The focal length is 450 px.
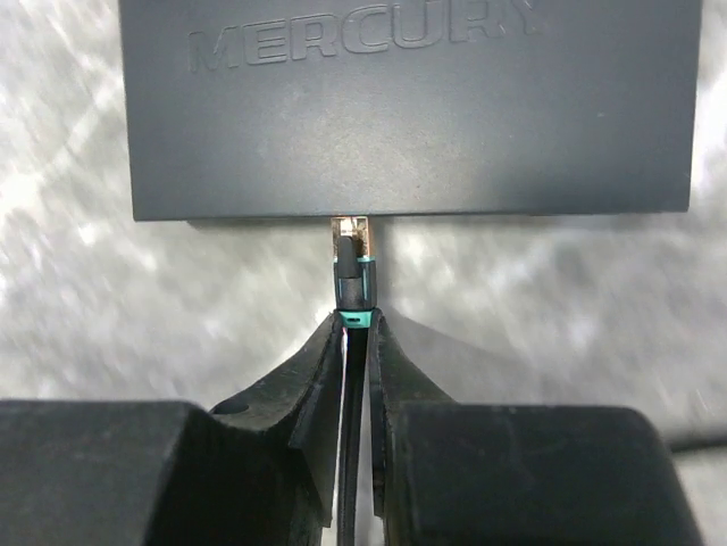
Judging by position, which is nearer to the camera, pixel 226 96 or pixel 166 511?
pixel 166 511

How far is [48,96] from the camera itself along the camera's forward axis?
177 mm

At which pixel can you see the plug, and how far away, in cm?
(351,267), 13.6 cm

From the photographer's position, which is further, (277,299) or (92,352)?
(92,352)

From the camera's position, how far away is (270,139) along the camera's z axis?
0.129 metres

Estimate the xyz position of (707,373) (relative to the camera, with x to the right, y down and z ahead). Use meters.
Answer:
(0.099, 0.030, 0.130)

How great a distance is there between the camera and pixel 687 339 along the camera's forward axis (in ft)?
0.428

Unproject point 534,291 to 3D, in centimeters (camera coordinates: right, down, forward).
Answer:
(5.1, 0.7, 14.0)

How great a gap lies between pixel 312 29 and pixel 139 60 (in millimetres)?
57

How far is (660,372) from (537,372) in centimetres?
3.5

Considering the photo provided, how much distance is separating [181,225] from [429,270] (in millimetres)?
95

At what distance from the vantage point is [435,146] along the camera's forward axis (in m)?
0.120

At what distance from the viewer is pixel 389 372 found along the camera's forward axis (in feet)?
0.306

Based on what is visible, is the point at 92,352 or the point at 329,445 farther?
the point at 92,352

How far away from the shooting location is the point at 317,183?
0.128 m

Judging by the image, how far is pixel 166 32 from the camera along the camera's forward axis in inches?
5.21

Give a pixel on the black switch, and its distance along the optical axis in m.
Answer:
(409, 114), 0.120 m

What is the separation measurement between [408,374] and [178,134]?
102mm

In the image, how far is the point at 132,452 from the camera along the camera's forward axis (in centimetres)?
3.2
